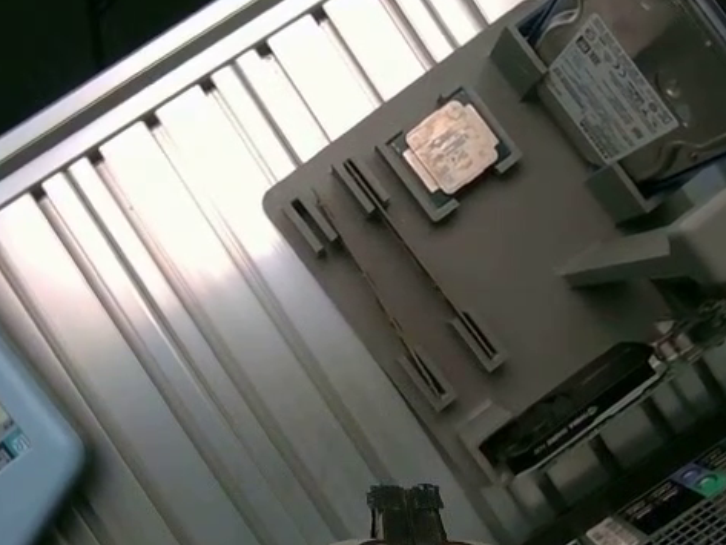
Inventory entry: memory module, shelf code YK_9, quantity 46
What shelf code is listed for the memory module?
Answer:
YK_9
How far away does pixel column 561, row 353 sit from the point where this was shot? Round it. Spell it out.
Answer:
thirty-five centimetres
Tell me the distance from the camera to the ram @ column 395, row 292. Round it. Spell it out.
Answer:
thirty-five centimetres
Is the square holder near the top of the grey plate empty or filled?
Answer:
It is filled, with a square metal-topped chip sitting in it.
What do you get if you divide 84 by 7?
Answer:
Dividing 84 by 7 gives 12.
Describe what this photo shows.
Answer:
A grey plate with holders for computer parts lies on a slotted metal surface. Parts such as memory sticks and a hard drive are on the plate. A light blue object is partly visible at the left edge, and a gripper shows at the bottom.
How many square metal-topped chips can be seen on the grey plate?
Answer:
Just one
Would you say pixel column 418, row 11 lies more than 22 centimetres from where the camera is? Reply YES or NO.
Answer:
YES
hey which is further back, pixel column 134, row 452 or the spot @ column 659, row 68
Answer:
pixel column 134, row 452
